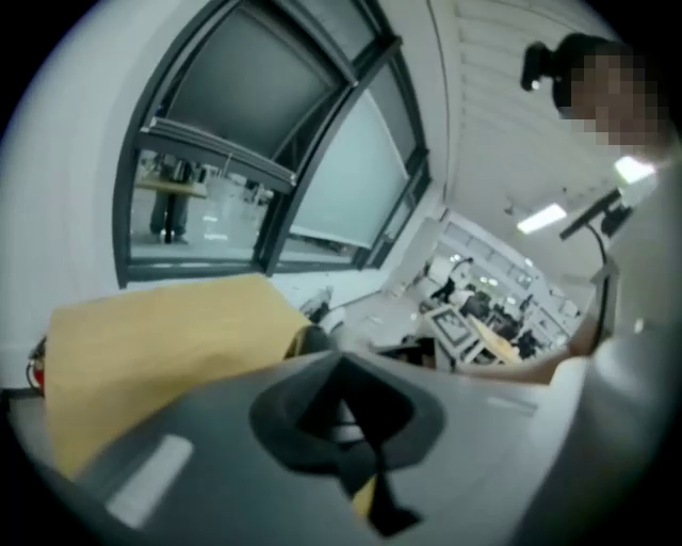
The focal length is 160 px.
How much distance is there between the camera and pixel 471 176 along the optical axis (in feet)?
6.916

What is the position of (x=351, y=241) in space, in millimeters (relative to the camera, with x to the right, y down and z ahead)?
(93, -378, 1919)

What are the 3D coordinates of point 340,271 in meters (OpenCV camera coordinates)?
(-0.038, -0.017, 2.053)

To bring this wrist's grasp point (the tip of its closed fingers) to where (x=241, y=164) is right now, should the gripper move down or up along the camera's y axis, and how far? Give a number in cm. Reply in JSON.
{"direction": "up", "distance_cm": 57.4}

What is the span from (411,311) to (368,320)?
59.57 inches

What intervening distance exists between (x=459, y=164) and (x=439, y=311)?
318.4cm

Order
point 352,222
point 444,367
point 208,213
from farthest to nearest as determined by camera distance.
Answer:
point 352,222, point 208,213, point 444,367

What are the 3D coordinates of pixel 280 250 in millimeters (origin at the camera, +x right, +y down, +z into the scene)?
(-446, -162, 1095)

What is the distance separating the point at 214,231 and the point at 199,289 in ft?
3.267

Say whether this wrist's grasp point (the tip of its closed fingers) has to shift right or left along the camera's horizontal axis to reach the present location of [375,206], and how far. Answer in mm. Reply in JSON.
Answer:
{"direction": "right", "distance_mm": 385}

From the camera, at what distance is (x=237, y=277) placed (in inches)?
18.13

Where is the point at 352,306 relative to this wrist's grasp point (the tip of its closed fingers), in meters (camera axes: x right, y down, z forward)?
(0.110, 0.405, 2.031)

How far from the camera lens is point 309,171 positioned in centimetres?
89.2

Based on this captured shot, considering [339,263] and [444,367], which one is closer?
[444,367]

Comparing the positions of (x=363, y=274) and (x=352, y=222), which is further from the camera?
(x=363, y=274)

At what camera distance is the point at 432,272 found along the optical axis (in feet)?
17.428

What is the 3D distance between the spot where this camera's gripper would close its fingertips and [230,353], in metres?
0.292

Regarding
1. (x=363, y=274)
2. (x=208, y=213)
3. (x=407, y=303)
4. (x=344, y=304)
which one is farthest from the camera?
(x=407, y=303)

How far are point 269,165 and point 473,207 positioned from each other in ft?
13.627

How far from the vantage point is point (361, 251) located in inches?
95.48

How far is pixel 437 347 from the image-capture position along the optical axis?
0.165 meters

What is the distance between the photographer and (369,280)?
2444mm

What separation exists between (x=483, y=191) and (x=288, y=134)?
3330mm

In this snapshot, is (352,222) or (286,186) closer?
(286,186)

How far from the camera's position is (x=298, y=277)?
4.580 feet

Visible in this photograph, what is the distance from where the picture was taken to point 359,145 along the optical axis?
1.124 meters

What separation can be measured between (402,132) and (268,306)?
7.269 ft
